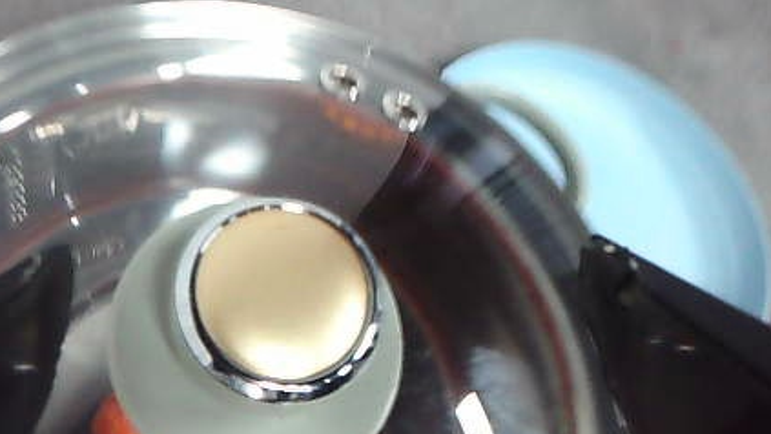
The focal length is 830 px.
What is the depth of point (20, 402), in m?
0.110
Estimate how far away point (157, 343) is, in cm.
19.2
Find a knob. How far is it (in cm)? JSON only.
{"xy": [279, 298], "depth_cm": 18.0}
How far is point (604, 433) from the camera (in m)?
0.246
